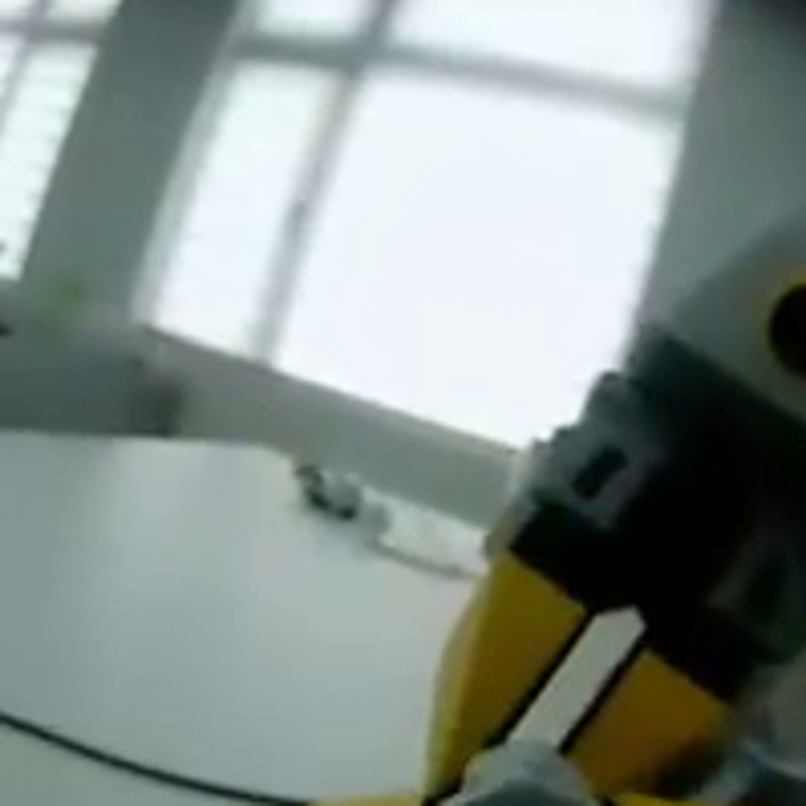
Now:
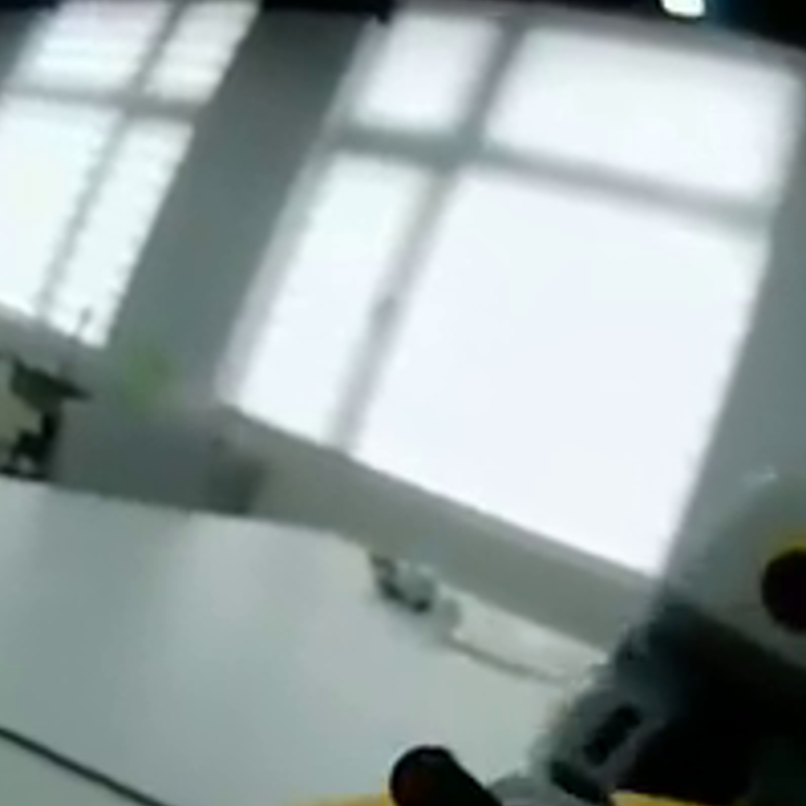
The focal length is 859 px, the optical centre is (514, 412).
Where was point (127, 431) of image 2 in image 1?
[46, 361]
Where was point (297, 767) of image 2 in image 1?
[240, 696]
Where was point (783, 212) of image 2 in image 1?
[696, 98]
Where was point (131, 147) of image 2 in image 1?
[35, 74]
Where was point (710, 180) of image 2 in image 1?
[622, 69]
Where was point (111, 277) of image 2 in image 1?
[22, 206]
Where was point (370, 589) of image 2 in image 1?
[296, 500]
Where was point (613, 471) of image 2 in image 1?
[531, 357]
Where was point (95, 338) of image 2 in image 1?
[9, 270]
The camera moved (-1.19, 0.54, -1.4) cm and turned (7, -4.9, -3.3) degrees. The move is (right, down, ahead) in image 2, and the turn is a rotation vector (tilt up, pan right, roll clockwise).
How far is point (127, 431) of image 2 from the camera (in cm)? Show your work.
Same point in image 1: (46, 361)
Lens distortion: too large to triangulate
Depth by eye ~ 162.0 cm
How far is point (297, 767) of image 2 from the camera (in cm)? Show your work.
Same point in image 1: (240, 696)
Lens distortion: too large to triangulate
Depth by eye ~ 69.9 cm
